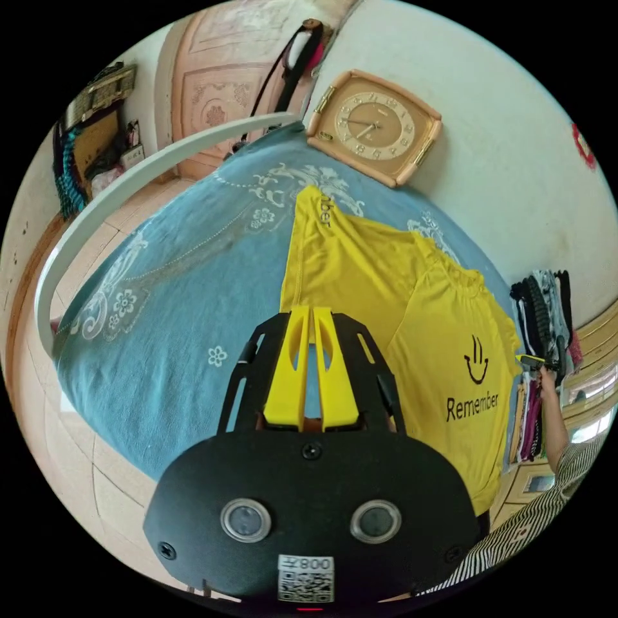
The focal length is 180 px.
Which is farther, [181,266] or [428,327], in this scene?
[428,327]

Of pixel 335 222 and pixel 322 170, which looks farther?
pixel 322 170

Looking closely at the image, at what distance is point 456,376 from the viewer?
11.99 inches

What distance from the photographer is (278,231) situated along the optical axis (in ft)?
0.969

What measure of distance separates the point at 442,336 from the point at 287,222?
39.0cm

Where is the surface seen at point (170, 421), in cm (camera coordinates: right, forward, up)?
(-16.6, 14.9, -12.8)

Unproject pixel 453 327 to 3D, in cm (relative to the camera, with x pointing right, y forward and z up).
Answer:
(33.1, 34.9, -3.6)

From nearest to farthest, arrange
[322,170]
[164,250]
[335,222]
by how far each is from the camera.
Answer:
[164,250] → [335,222] → [322,170]

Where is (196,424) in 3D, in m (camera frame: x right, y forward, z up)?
(-0.134, 0.159, -0.129)

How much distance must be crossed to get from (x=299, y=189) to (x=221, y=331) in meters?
0.350

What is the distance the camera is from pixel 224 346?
0.204 metres

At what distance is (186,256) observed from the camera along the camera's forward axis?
0.226 meters

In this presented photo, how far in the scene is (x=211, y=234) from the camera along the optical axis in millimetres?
252

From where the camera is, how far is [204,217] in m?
0.259

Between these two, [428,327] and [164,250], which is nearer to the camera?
[164,250]

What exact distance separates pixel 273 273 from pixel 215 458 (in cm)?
24.6

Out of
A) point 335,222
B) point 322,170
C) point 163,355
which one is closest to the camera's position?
point 163,355

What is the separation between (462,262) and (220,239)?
71.8 cm

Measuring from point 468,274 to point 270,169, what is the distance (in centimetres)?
68.1

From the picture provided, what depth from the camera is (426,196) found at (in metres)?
0.599

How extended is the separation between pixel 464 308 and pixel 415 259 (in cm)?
20.9

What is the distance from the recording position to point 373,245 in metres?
0.345

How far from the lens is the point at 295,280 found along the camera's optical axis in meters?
0.264
